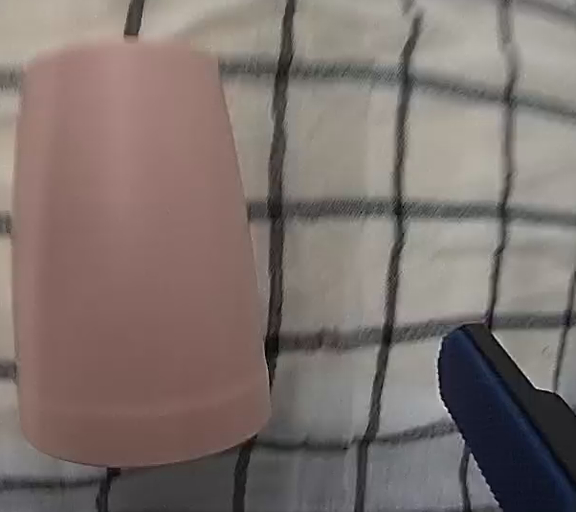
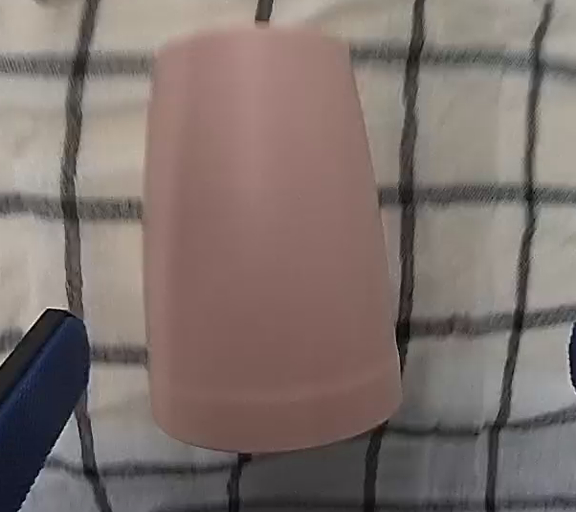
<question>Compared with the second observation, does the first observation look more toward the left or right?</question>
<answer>Right</answer>
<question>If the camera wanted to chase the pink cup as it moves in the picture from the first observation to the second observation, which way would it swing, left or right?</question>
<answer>Right</answer>
